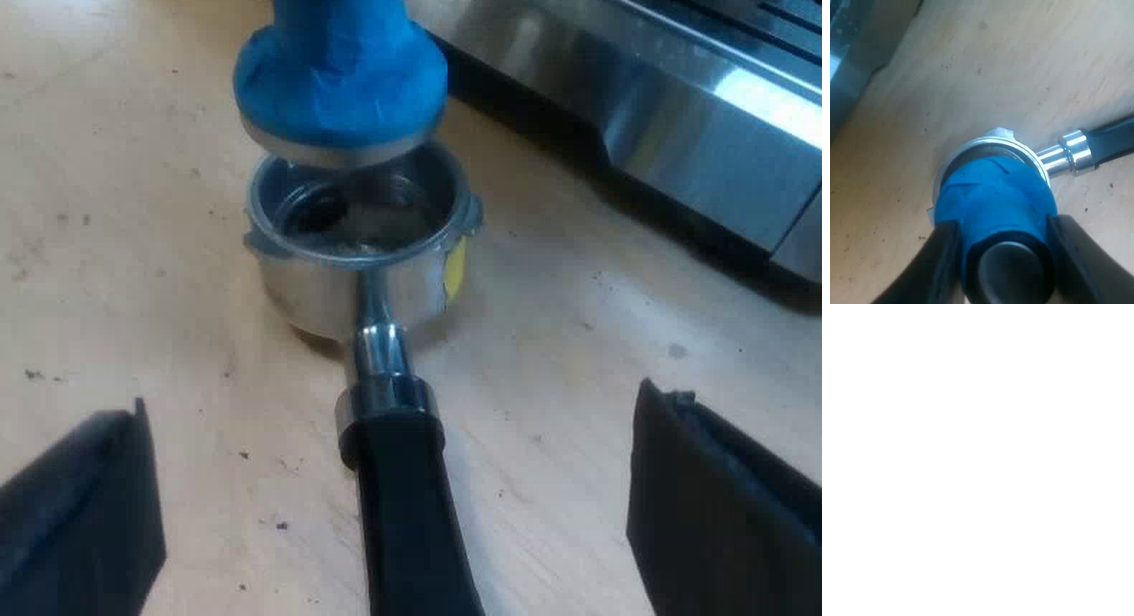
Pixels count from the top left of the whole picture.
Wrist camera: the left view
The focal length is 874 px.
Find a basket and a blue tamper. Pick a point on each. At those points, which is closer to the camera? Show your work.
Basket: pixel (361, 236), depth ≈ 25.4 cm
Blue tamper: pixel (339, 64), depth ≈ 19.3 cm
Depths: 19.3 < 25.4
Closer: blue tamper
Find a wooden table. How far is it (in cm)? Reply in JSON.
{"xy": [63, 214], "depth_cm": 27.3}
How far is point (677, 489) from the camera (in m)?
0.10
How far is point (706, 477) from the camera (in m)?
0.09
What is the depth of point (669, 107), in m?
0.26
